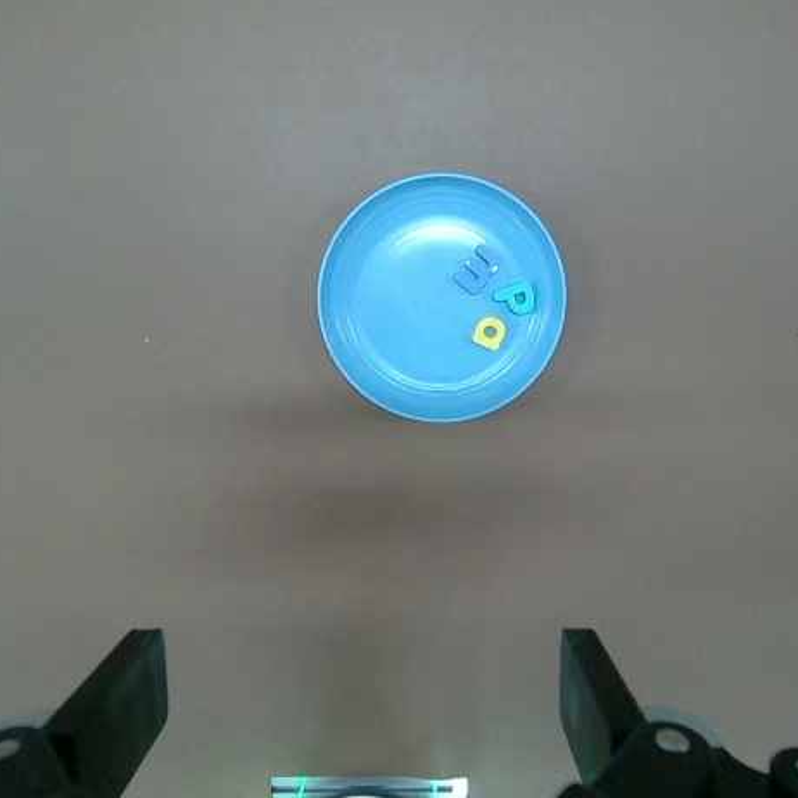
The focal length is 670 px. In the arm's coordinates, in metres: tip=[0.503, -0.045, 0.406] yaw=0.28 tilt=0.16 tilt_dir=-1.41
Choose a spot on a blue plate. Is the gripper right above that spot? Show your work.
Blue plate: at (443, 289)
Going straight down, the gripper lands at: (404, 346)
Error right in the image ≈ 0.032 m
Error up in the image ≈ 0.046 m
Image right, in the arm's axes = (cos(yaw), sin(yaw)) = (cos(0.28), sin(0.28)) = (0.961, 0.276)
Image up, in the arm's axes = (-sin(yaw), cos(yaw)) = (-0.276, 0.961)
Move = error right × image right + error up × image up = 0.032 × (0.961, 0.276) + 0.046 × (-0.276, 0.961) = (0.018, 0.053) m
New position = tip + move = (0.503, -0.045) + (0.018, 0.053) = (0.521, 0.008) m
Length of the move = √(0.018² + 0.053²) = 0.056 m
Lined up (within 0.02 m)? 0.056 ≥ 0.02, so no
